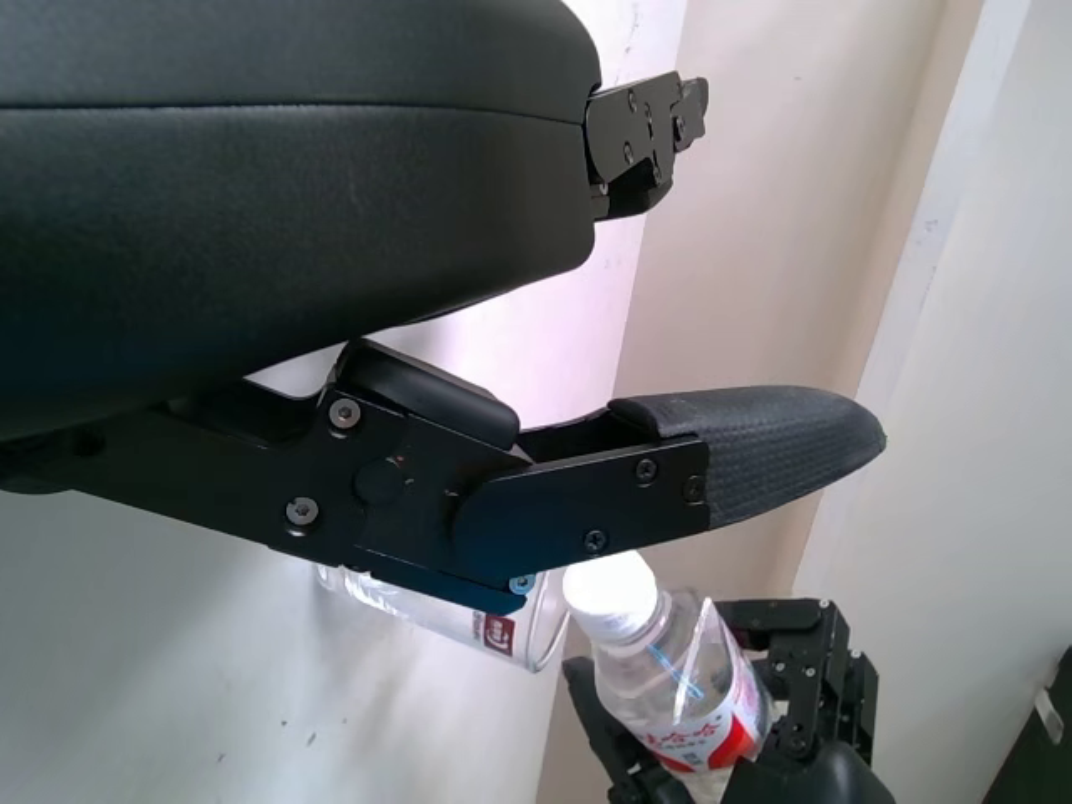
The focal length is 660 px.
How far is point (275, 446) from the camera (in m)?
0.087
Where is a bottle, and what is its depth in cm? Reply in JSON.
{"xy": [677, 684], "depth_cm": 23.4}
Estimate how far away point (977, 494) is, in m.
0.696
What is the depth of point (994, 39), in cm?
48.9
